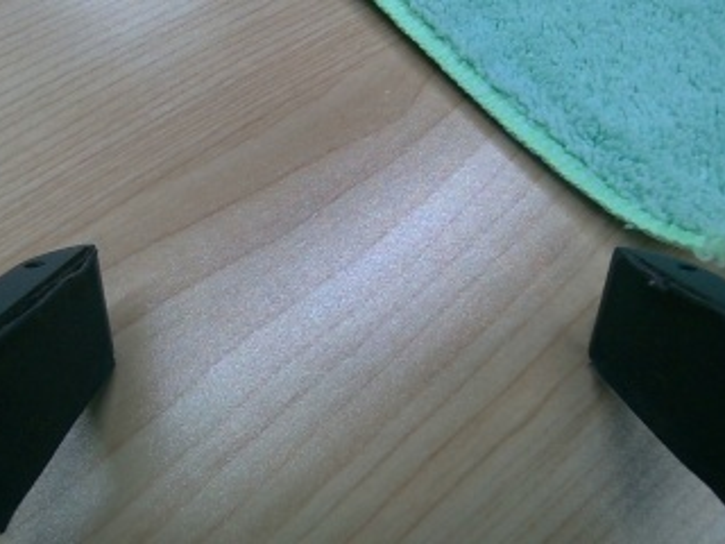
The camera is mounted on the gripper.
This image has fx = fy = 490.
| camera-to-pixel column 529, row 230 distance | 112 millimeters |
| camera proximity pixel column 7, row 443 vs the hem located at column 565, row 159 | pixel column 7, row 443 |
| pixel column 576, row 438 observed depth | 95 millimeters |
| 3D dist the hem located at column 565, row 159 to pixel column 628, row 309 | 50 millimeters |
| viewer distance to pixel column 465, row 211 | 112 millimeters |
| pixel column 438, row 345 camera depth | 99 millimeters |
